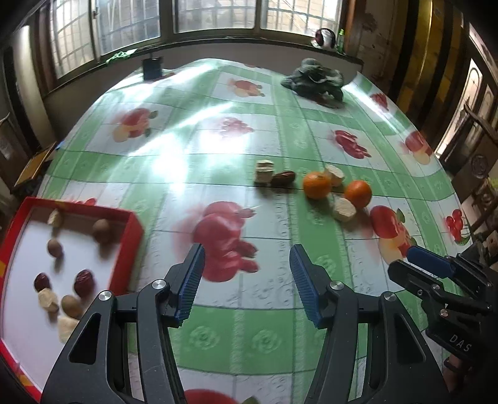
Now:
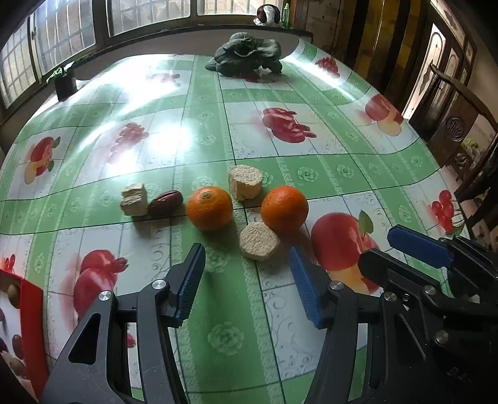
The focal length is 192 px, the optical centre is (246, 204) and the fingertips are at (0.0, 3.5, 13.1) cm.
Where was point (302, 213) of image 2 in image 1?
[368, 199]
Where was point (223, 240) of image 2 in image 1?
[321, 207]
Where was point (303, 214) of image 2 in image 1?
[368, 200]
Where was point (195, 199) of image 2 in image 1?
[312, 178]
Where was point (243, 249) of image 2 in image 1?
[337, 211]
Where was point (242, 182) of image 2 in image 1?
[335, 174]
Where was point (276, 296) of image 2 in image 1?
[352, 244]
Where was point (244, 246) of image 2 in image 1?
[338, 210]
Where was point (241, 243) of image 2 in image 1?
[336, 208]
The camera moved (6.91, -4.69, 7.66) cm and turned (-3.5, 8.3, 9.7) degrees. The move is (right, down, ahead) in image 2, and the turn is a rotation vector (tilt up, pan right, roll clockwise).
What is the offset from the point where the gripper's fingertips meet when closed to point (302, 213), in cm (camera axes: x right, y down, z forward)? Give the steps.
Same point in image 1: (368, 199)
Lens distortion: too large to triangulate
Depth ≈ 12.3 cm
Right of the camera = (x - centre x) * depth / focal length = (302 - 246) * 12.3 / 192 = 3.6 cm
Down from the camera = (y - centre y) * depth / focal length = (213 - 204) * 12.3 / 192 = 0.6 cm
Offset = (right, down, depth) - fingertips = (3.6, 0.6, 12.3) - (0.0, 3.5, 13.1) = (3.6, -2.9, -0.8) cm
If I closed now, would that point be between the fingertips? no
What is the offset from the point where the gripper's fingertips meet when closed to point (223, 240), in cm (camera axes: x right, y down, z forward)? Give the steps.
Same point in image 1: (321, 207)
Lens distortion: too large to triangulate
Depth ≈ 13.6 cm
Right of the camera = (x - centre x) * depth / focal length = (223 - 246) * 13.6 / 192 = -1.6 cm
Down from the camera = (y - centre y) * depth / focal length = (240 - 204) * 13.6 / 192 = 2.5 cm
Offset = (right, down, depth) - fingertips = (-1.6, 2.5, 13.6) - (0.0, 3.5, 13.1) = (-1.6, -1.0, 0.5) cm
If I closed now, would that point be between the fingertips? maybe
